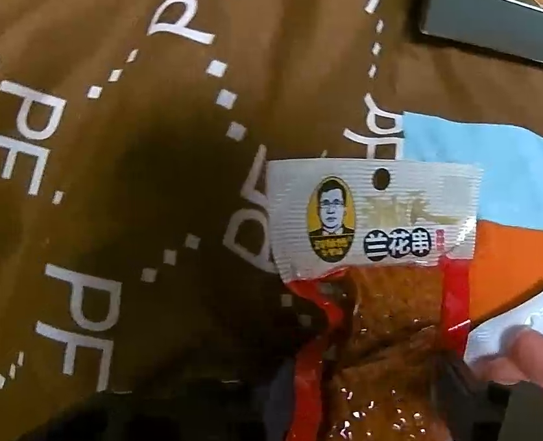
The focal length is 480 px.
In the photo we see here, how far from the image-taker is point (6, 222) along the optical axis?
5.64 inches

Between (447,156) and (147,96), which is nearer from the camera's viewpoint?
(147,96)

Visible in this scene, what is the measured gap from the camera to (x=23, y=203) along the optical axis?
147 millimetres

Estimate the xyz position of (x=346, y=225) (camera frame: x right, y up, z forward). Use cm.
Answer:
(2.2, -0.1, 14.4)

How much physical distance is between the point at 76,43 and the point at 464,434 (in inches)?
6.30

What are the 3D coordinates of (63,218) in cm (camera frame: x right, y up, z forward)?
(-6.2, 0.1, 13.4)

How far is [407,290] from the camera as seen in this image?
0.145m

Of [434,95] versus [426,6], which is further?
[434,95]

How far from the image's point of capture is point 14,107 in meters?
0.142

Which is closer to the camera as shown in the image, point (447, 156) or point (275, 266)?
point (275, 266)

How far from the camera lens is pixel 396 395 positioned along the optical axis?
0.440 feet

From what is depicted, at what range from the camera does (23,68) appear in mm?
141

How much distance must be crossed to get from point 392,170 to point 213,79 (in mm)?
59

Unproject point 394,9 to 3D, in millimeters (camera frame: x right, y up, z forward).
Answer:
(43, 81, 168)

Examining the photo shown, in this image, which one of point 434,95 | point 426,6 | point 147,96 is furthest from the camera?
point 434,95

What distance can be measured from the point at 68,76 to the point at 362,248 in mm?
112

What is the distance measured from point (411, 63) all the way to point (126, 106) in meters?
0.124

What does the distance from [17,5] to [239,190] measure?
103mm

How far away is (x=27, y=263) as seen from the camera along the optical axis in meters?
0.136

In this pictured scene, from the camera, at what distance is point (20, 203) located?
14.7 cm

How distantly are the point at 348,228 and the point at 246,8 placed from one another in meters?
0.072

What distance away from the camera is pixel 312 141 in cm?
15.9

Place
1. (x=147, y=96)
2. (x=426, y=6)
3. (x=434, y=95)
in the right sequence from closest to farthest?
(x=147, y=96) → (x=426, y=6) → (x=434, y=95)
